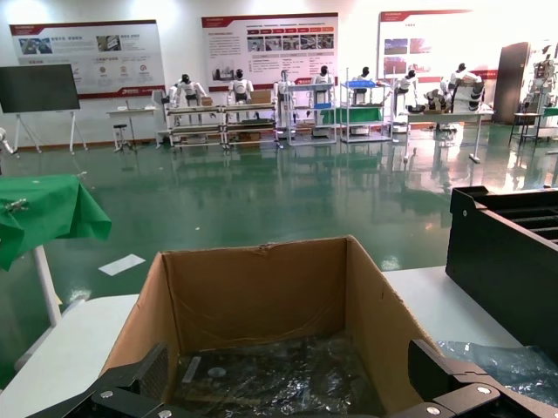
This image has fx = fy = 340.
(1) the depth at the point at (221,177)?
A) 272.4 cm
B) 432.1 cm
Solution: B
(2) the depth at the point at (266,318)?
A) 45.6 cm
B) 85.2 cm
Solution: A
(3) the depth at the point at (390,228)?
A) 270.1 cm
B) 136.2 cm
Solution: A
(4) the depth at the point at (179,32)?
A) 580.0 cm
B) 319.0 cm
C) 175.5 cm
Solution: A
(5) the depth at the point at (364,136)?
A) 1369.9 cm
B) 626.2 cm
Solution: B
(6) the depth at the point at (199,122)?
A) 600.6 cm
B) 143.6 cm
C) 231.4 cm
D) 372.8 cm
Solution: A
